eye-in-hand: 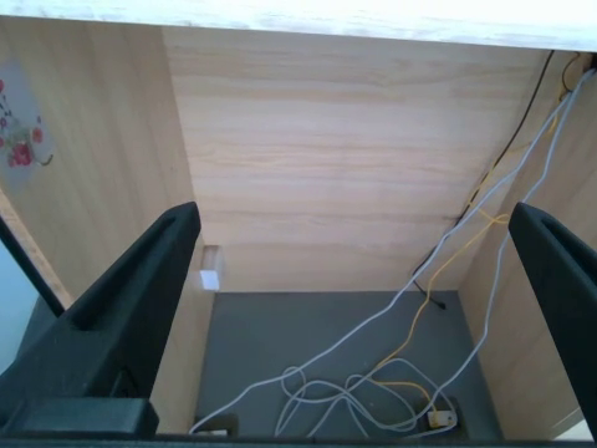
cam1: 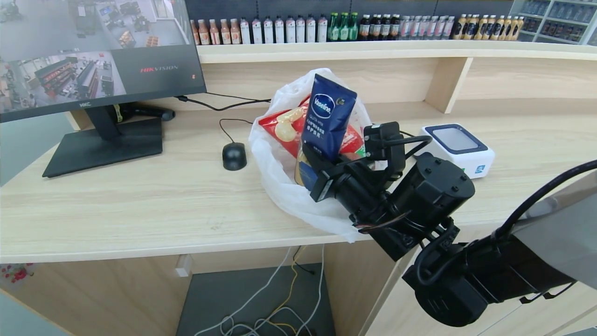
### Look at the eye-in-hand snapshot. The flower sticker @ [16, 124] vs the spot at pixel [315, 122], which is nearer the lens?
The closer one is the flower sticker @ [16, 124].

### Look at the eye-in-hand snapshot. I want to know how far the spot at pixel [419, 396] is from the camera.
Maybe 103.4cm.

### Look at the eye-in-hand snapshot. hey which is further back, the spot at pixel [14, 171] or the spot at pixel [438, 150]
The spot at pixel [438, 150] is the farther one.

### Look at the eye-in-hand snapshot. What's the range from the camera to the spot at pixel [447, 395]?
Roughly 104.2cm from the viewpoint.

